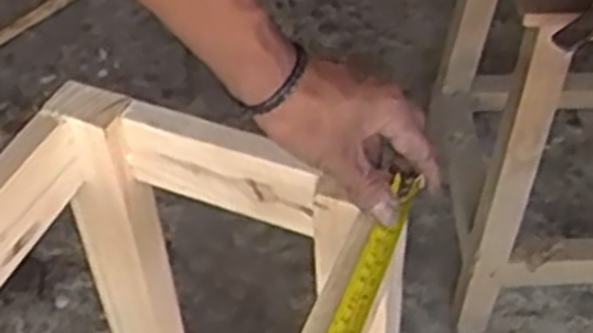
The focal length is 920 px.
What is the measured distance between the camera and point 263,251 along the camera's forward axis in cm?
112.6

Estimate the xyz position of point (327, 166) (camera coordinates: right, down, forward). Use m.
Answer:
(0.019, 0.000, 0.553)

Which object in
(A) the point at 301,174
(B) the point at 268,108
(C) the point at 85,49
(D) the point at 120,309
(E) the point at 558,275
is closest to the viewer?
(B) the point at 268,108

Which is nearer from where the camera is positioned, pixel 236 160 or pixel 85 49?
pixel 236 160

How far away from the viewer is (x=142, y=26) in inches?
55.75

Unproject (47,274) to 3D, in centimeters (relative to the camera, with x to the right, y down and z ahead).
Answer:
(-28.5, 12.4, 109.0)

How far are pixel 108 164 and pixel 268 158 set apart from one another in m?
0.134

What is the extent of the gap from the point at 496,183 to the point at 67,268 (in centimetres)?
50.8

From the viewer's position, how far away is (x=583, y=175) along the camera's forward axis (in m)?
1.215

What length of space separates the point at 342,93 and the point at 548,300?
0.645m

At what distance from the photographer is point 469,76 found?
1.119 metres

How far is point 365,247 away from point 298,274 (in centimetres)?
53.3

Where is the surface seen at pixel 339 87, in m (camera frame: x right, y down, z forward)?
(0.025, -0.046, 0.538)

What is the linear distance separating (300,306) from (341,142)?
55.3 centimetres

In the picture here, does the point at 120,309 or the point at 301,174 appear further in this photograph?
the point at 120,309

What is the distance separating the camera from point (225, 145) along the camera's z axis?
0.626 m

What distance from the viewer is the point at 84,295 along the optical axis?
3.560ft

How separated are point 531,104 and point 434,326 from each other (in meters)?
0.338

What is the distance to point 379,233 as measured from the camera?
57.2 centimetres

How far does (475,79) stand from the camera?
112.8cm

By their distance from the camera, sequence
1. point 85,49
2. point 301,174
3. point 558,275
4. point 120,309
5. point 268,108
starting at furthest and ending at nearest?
1. point 85,49
2. point 558,275
3. point 120,309
4. point 301,174
5. point 268,108

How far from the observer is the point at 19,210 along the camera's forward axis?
644mm
